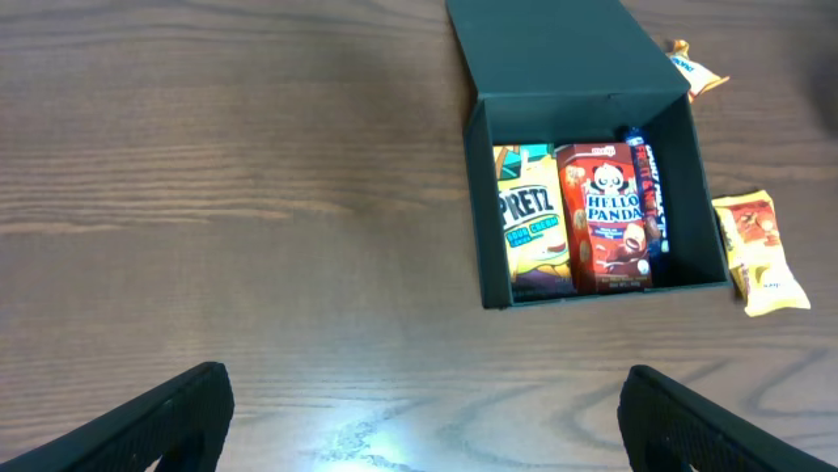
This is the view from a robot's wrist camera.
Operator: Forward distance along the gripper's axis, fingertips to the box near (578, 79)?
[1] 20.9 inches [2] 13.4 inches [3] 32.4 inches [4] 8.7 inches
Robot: 2
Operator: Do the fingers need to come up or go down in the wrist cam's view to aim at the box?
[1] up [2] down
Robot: 1
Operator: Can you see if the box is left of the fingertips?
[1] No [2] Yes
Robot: 1
